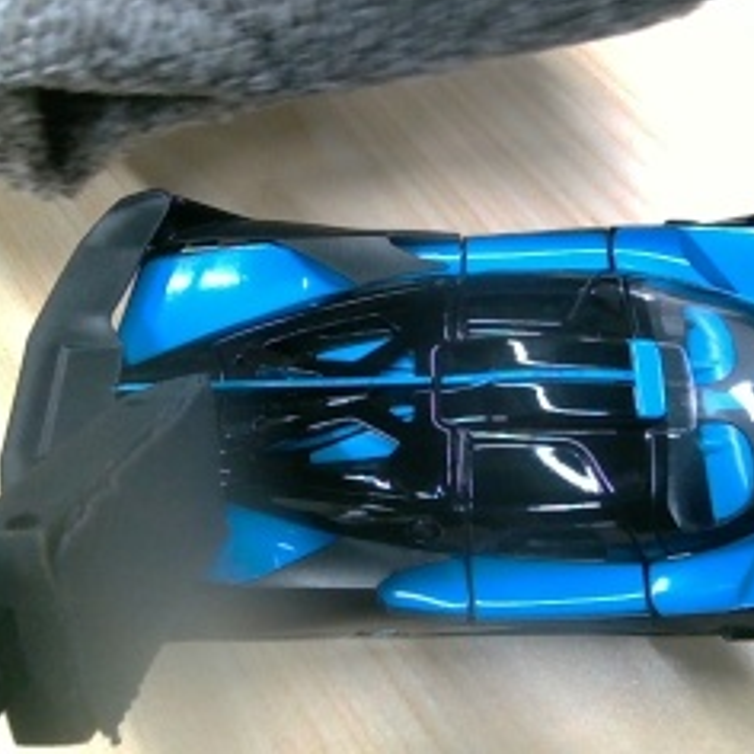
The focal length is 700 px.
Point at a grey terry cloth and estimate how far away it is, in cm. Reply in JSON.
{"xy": [33, 75], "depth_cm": 10.7}
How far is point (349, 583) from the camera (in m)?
0.094
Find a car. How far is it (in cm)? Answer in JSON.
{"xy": [519, 400], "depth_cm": 9.4}
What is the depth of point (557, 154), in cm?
15.4
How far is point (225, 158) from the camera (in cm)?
15.7
